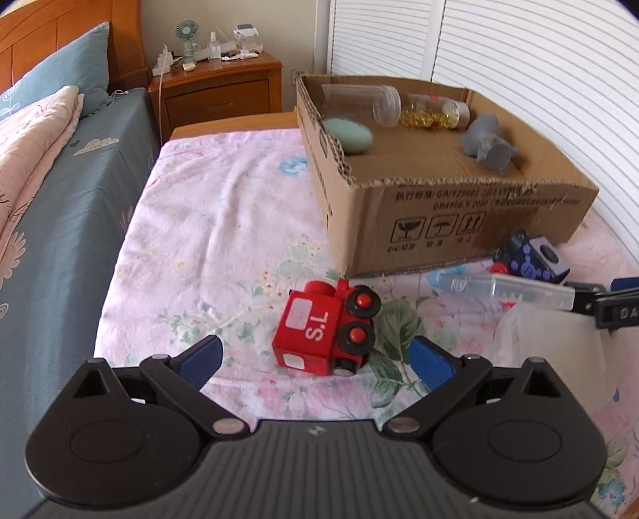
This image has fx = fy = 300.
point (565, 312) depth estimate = 5.3 inches
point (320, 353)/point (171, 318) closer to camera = Point (320, 353)
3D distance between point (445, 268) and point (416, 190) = 3.4 inches
